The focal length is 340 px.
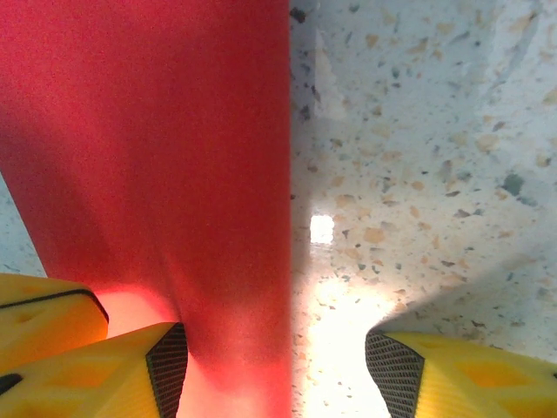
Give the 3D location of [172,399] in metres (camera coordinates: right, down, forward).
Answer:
(-0.026, 0.046, 0.083)

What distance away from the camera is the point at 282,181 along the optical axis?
0.071 meters

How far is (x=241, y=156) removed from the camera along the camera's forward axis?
6.7cm

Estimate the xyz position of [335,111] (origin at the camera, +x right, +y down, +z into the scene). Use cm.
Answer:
(1.0, -1.9, 6.4)

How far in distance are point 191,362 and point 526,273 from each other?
92mm

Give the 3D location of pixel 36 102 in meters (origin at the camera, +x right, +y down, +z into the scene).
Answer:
(-0.057, -0.026, 0.079)

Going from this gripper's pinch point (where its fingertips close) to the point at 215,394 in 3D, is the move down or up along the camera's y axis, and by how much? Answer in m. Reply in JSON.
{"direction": "down", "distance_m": 0.024}

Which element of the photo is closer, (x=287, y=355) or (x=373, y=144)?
(x=373, y=144)

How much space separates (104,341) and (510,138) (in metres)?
0.091

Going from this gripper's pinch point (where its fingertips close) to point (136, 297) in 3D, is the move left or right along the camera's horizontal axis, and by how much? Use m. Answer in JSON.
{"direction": "left", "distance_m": 0.044}

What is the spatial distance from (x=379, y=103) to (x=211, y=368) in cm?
8.7

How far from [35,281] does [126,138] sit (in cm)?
5.3

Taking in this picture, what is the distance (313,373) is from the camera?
10.1 cm

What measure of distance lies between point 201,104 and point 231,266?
3.7 centimetres

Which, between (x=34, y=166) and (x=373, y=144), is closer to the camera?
(x=373, y=144)

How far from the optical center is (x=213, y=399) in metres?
0.110

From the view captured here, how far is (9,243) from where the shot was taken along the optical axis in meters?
0.112

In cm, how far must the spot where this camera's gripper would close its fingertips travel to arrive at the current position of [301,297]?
1.4

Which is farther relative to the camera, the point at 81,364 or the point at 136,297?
the point at 136,297

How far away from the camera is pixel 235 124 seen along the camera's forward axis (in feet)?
0.212

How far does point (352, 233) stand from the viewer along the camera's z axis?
0.075 metres

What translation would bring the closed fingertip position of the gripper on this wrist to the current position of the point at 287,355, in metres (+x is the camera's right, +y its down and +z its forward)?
(0.001, 0.006, 0.004)

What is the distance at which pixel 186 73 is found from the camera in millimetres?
63

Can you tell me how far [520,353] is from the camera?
0.078 metres

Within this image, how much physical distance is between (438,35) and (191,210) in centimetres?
5.8
